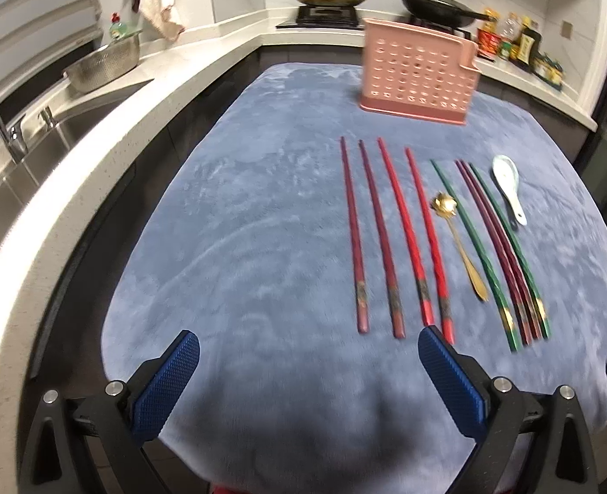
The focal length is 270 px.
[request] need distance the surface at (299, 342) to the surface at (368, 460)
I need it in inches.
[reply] about 4.0 inches
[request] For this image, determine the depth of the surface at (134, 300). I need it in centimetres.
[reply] about 20.8 centimetres
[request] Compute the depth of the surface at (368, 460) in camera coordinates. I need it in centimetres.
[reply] about 13.4 centimetres
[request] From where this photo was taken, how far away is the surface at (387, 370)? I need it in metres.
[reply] about 0.170 metres
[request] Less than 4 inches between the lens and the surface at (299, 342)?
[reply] nope
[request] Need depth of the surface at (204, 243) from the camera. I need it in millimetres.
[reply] about 239 millimetres
